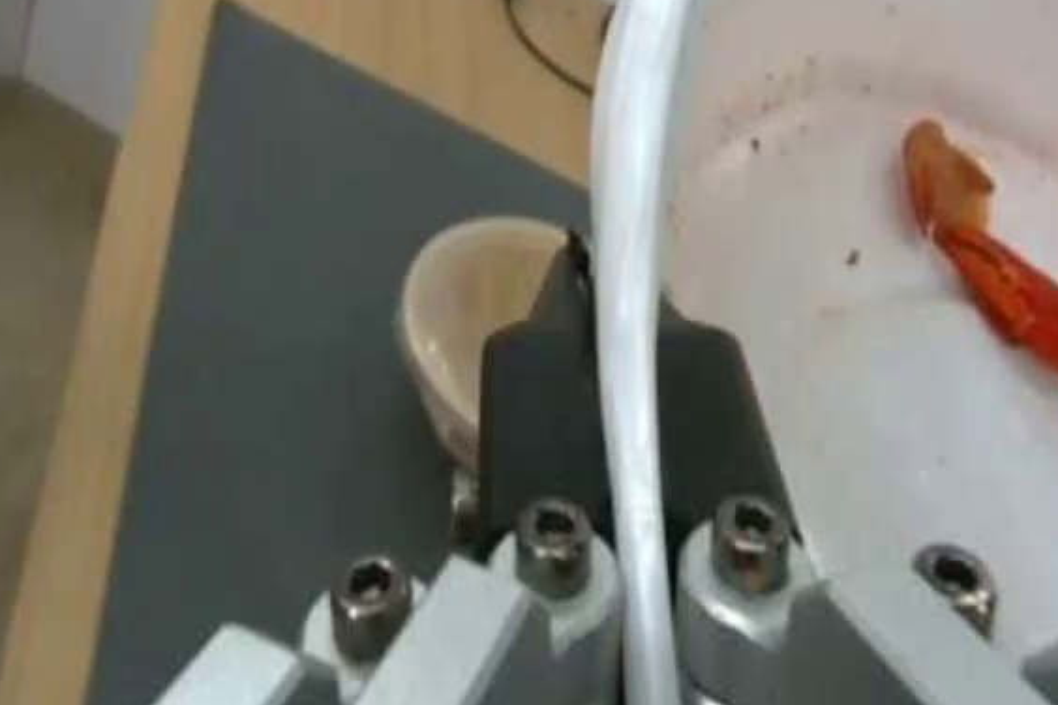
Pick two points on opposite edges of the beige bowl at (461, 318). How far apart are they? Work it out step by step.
Real span ≈ 12.7 cm
Edges: (426, 410), (500, 218)
Apparent span = √((500 − 426)² + (410 − 218)²) = 206 px
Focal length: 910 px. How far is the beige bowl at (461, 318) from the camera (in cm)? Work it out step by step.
Distance from the camera = focal length × real span / apparent span = 910 × 12.7 / 206 = 56.1 cm
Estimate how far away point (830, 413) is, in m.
0.190
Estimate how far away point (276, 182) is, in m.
0.631
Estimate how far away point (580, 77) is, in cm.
91.6
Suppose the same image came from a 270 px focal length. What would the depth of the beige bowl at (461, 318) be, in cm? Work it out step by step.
Distance from the camera = focal length × real span / apparent span = 270 × 12.7 / 206 = 16.6 cm
